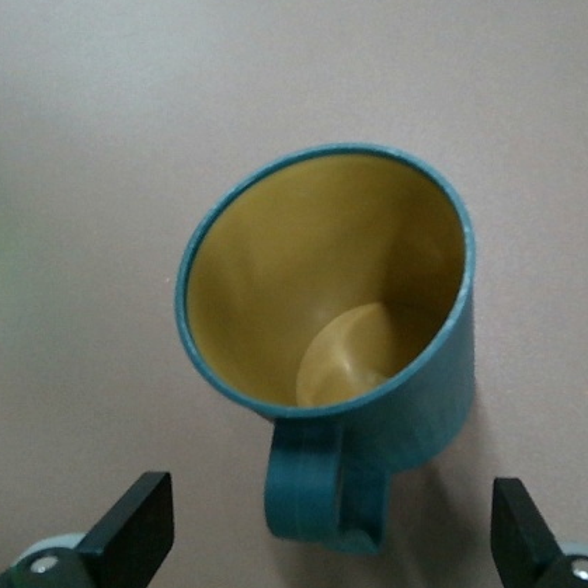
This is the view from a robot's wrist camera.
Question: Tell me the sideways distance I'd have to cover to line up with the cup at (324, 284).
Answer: 0.7 cm left.

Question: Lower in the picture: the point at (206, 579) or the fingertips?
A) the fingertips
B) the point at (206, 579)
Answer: B

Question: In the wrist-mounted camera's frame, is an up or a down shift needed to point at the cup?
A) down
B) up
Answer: B

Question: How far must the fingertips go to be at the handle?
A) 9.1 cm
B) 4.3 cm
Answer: B

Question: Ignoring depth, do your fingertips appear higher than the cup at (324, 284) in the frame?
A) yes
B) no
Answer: B

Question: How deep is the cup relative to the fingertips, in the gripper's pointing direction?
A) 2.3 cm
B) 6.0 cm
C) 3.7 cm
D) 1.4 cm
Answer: B

